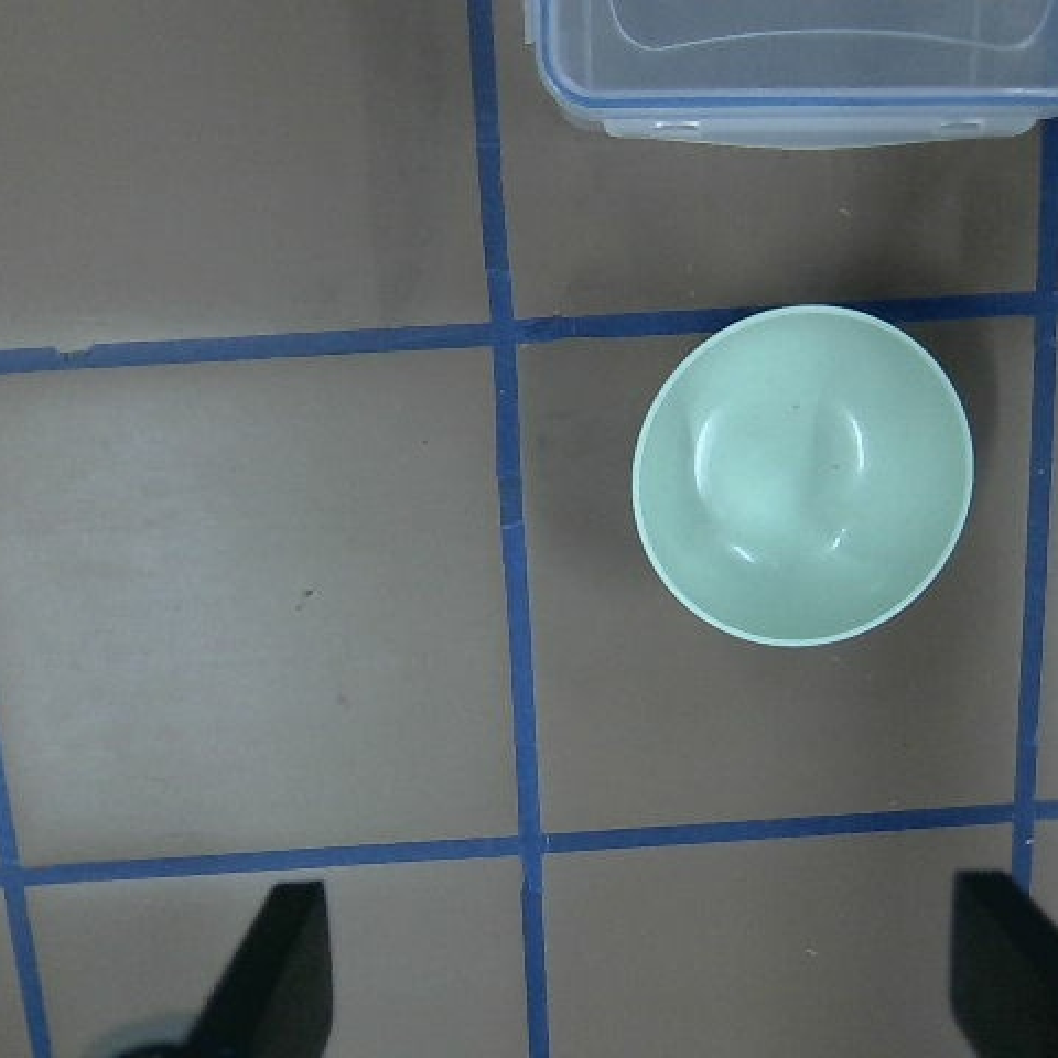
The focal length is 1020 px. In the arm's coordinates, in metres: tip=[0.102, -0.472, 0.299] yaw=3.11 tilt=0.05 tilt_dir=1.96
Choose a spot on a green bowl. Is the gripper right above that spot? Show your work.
Green bowl: pixel (805, 457)
Spot straight below the gripper: (573, 565)
Error right in the image ~ 0.105 m
Error up in the image ~ 0.046 m
Image right, in the arm's axes = (cos(yaw), sin(yaw)) = (cos(3.11), sin(3.11)) = (-1.000, 0.032)
Image up, in the arm's axes = (-sin(yaw), cos(yaw)) = (-0.032, -1.000)
Move = error right * image right + error up * image up = 0.105 * (-1.000, 0.032) + 0.046 * (-0.032, -1.000) = (-0.106, -0.043) m
Target = tip + move = (0.102, -0.472) + (-0.106, -0.043) = (-0.004, -0.515) m
Length of the move = sqrt((-0.106)**2 + (-0.043)**2) = 0.114 m
Lined up (within 0.02 m)? 0.114 >= 0.02, so no
